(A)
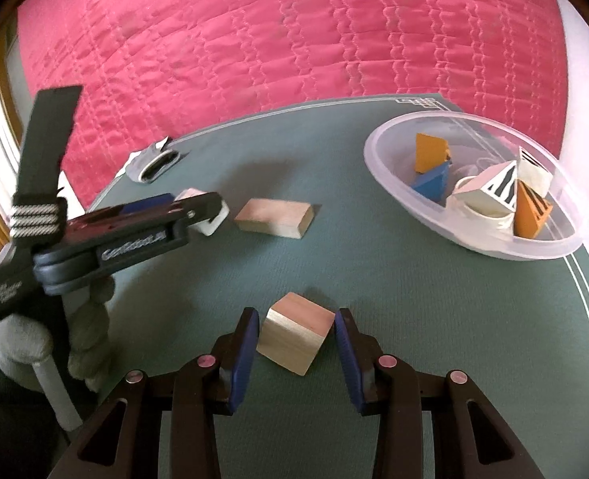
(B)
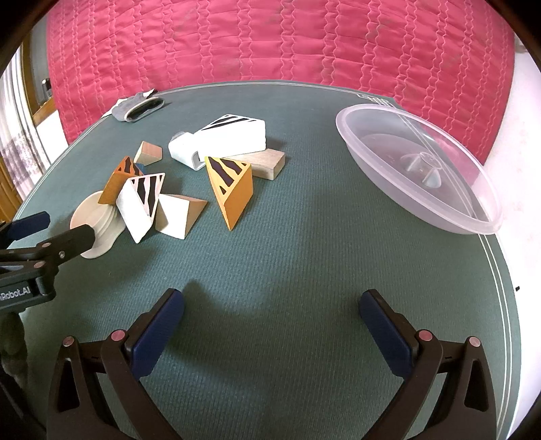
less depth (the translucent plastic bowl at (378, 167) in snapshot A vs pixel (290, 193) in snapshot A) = the translucent plastic bowl at (378, 167) in snapshot A
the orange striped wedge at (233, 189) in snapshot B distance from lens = 12.7 centimeters
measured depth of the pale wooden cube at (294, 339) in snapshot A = 10.9 centimeters
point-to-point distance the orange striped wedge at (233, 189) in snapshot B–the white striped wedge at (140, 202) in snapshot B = 6.7 centimeters
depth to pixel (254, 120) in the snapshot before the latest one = 44.1 centimeters
